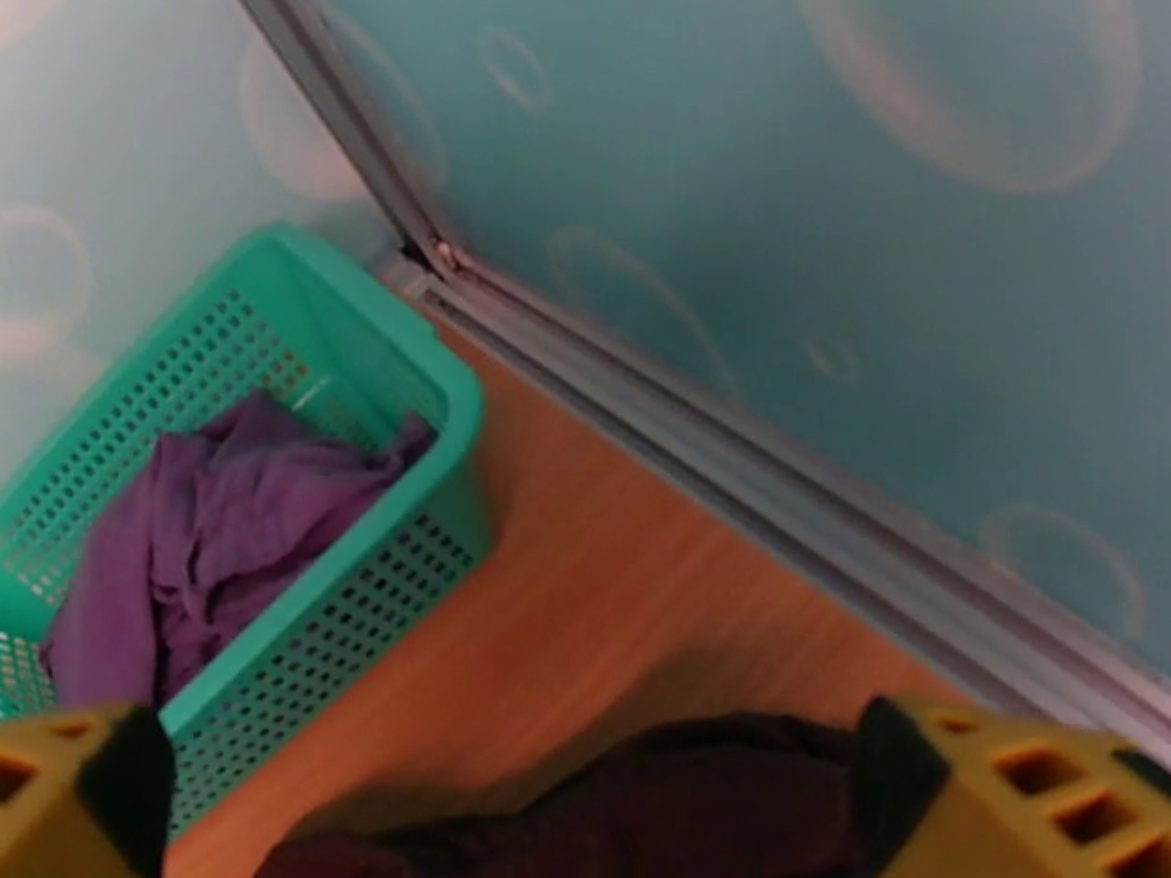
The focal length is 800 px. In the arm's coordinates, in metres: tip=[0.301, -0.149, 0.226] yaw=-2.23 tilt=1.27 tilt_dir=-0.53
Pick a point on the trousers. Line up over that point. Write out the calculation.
Trousers: pixel (643, 830)
Where the gripper would land: (751, 870)
Gap right in the image ≈ -0.035 m
Gap up in the image ≈ 0.021 m
Image right, in the arm's axes = (cos(yaw), sin(yaw)) = (cos(-2.23), sin(-2.23)) = (-0.612, -0.790)
Image up, in the arm's axes = (-sin(yaw), cos(yaw)) = (0.790, -0.612)
Move = gap right × image right + gap up × image up = -0.035 × (-0.612, -0.790) + 0.021 × (0.790, -0.612) = (0.038, 0.015) m
Target = tip + move = (0.301, -0.149) + (0.038, 0.015) = (0.339, -0.134) m
Distance to move = √(0.038² + 0.015²) = 0.041 m
Already lined up (within 0.02 m)? 0.041 ≥ 0.02, so no
